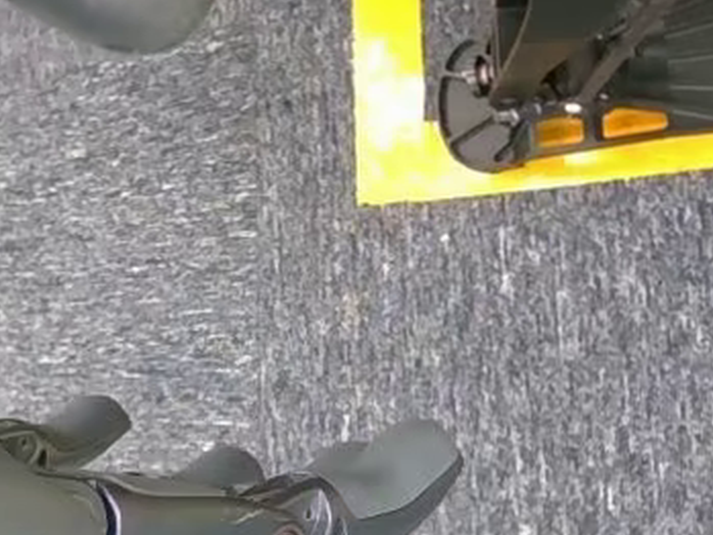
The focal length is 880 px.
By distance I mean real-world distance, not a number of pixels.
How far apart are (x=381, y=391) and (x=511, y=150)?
0.21 meters

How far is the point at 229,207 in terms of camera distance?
2.572 feet

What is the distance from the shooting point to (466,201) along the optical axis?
0.67 metres

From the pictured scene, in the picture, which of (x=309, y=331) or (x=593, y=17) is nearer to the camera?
(x=593, y=17)

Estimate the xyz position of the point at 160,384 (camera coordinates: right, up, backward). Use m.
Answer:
(-0.185, -0.110, -0.811)

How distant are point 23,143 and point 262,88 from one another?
329 mm

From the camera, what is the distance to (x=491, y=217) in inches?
25.98

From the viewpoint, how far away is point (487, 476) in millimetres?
648

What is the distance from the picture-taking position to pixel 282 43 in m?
0.77

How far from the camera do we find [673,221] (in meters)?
0.60

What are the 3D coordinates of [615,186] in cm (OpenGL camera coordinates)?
(16.9, 5.5, -61.8)

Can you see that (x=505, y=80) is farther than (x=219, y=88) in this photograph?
No

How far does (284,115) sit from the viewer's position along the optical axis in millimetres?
759

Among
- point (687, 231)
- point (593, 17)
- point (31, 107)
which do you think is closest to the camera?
point (593, 17)

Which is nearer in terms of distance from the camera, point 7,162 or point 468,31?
point 468,31

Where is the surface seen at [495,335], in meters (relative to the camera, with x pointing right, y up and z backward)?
(0.095, -0.048, -0.653)

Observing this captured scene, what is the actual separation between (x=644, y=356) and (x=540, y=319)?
0.232ft

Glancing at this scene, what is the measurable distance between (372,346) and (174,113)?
1.001 ft

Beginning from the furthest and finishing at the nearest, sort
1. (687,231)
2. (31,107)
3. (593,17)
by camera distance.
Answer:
(31,107), (687,231), (593,17)

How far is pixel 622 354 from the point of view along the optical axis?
0.61 meters

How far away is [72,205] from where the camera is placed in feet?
2.92

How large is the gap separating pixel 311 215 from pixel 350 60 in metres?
0.13

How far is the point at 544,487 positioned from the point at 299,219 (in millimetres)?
282
